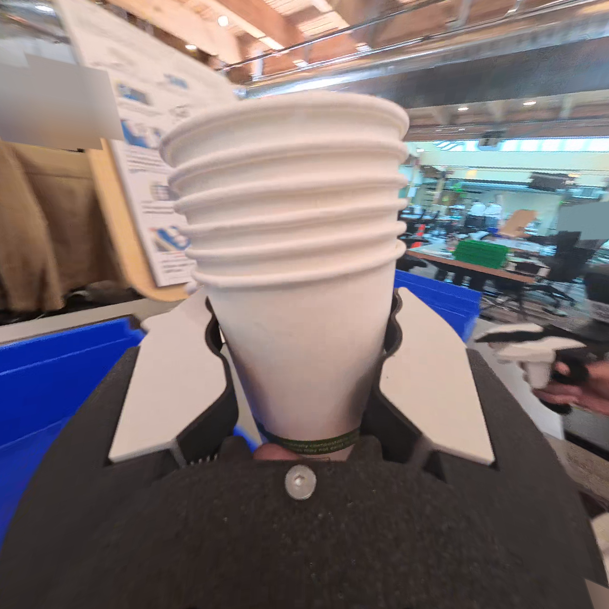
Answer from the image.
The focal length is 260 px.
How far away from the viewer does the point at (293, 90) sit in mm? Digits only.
4399
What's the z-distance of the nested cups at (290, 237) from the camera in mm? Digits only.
69
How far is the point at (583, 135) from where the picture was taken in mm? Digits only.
4460
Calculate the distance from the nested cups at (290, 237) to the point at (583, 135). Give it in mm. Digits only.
7185
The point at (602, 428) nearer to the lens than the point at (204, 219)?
no
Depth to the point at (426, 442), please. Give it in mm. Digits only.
60
